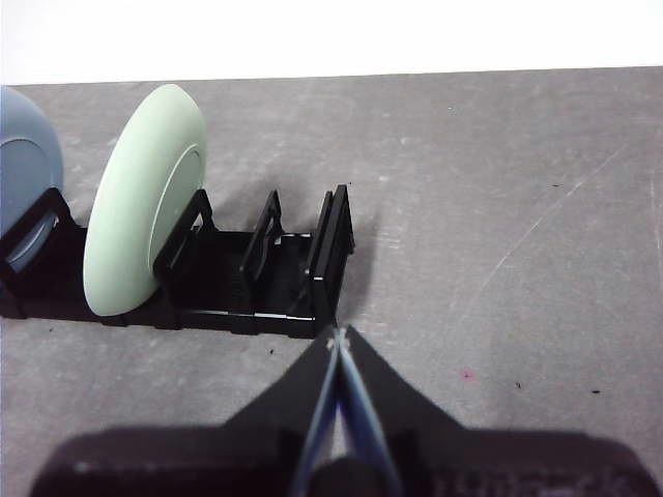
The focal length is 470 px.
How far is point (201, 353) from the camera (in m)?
0.401
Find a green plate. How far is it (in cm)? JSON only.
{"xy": [140, 202], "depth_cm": 31.5}
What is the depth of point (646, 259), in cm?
41.9
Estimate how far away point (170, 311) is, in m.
0.409
